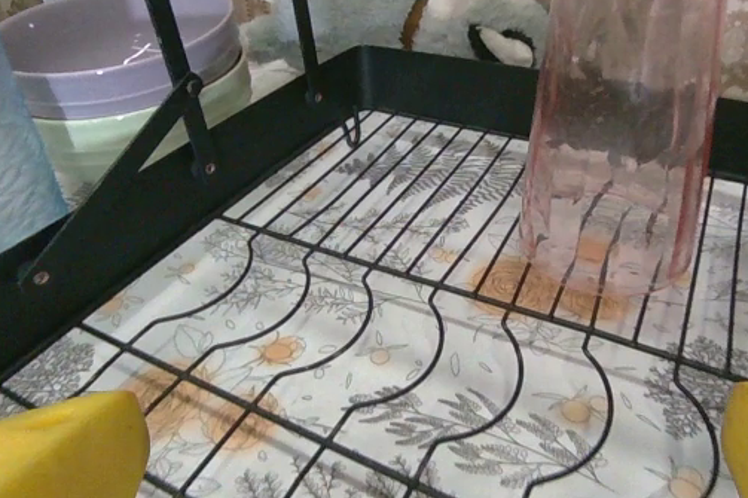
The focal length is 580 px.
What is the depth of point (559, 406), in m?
0.242
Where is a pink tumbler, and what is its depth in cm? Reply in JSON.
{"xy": [620, 138], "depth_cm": 22.8}
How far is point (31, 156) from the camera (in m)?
0.298
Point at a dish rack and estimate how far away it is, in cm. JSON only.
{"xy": [34, 292], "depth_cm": 23.6}
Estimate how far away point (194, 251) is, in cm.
33.9
